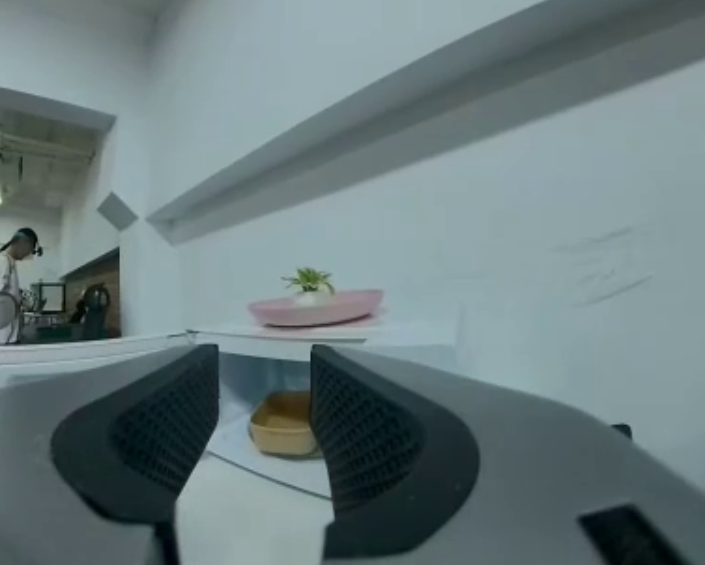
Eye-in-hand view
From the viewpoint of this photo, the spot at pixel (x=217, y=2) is 77.4 centimetres away.
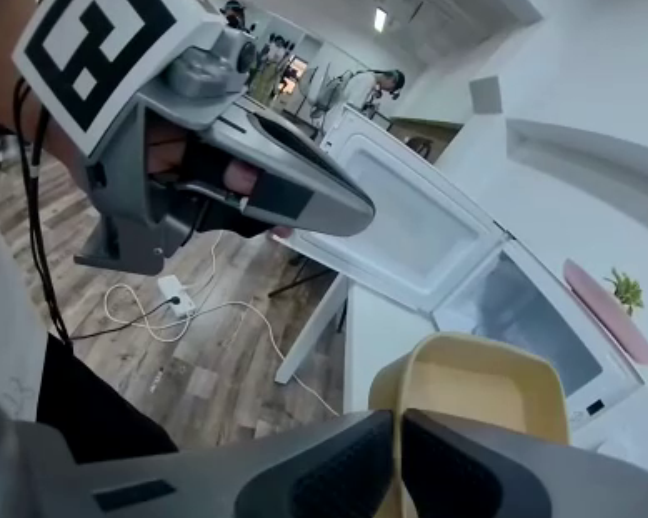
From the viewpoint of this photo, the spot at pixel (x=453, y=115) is 192.3 centimetres away.
